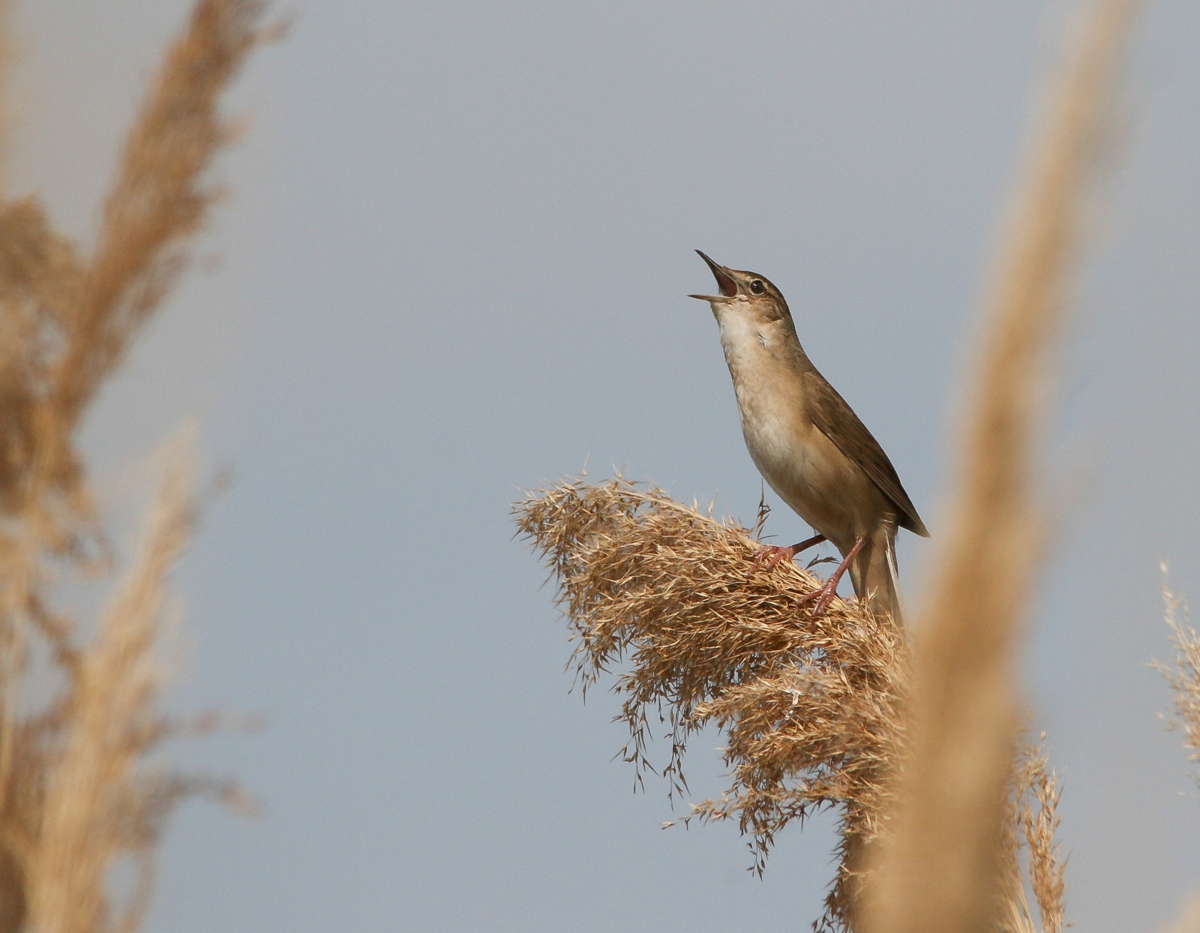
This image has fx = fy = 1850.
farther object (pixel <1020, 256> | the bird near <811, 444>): The bird near <811, 444>.
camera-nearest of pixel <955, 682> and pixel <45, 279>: Pixel <955, 682>.
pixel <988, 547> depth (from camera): 24.2 cm.
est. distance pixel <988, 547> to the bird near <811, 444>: 31.2 cm.
